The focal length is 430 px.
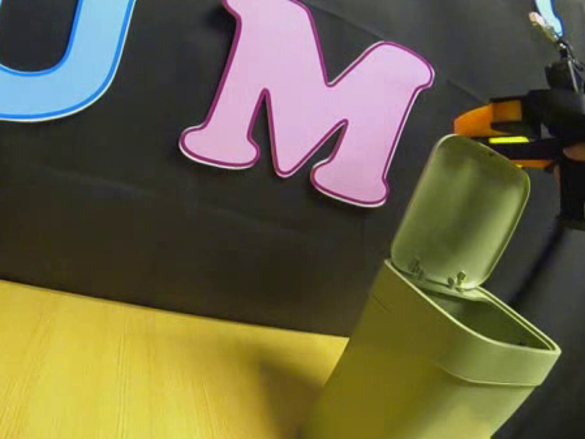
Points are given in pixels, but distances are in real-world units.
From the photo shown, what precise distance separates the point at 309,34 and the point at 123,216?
419 millimetres

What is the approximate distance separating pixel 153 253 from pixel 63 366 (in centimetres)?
24.5

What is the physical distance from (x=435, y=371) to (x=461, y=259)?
236 mm

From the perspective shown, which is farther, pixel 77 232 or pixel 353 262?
pixel 353 262

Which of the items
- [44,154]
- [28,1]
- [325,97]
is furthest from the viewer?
[325,97]

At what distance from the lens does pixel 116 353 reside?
1.766ft

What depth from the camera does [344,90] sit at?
618 mm

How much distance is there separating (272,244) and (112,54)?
0.405m

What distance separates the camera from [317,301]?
0.753 meters

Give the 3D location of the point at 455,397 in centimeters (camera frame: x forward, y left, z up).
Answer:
(36.2, -18.0, -18.0)

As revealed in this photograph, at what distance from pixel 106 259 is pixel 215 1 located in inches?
18.70

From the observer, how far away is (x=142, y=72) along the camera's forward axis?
50.5 centimetres

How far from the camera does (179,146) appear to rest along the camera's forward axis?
1.849 feet

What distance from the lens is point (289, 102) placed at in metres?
0.593

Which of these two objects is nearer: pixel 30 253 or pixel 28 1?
pixel 28 1

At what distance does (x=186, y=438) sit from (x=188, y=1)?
637mm

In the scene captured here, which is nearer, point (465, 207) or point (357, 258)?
point (465, 207)

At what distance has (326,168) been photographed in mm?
654

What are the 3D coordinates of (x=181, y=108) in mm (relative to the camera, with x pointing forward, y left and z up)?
(544, 140, 174)

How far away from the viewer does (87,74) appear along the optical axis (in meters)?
0.466

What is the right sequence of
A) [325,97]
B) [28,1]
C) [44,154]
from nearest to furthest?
[28,1] → [44,154] → [325,97]

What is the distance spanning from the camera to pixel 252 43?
54.1cm

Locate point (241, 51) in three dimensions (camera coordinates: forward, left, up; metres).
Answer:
(0.540, 0.048, 0.263)
